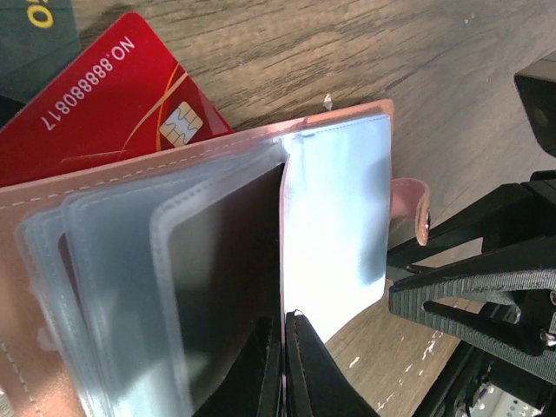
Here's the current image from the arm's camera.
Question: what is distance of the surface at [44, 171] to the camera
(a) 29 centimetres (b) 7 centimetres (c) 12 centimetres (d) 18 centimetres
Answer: (b)

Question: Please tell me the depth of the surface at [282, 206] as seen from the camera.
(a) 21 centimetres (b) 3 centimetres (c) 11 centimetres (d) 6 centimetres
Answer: (c)

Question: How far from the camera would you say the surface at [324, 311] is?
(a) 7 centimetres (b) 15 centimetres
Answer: (b)

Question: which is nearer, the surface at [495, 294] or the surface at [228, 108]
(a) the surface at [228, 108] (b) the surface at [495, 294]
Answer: (a)

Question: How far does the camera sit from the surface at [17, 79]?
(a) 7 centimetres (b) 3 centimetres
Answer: (a)

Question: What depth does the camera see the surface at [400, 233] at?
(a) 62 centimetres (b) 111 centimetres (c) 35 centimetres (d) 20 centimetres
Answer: (d)

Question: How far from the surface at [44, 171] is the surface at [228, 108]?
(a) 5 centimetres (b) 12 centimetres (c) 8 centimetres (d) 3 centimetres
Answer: (a)

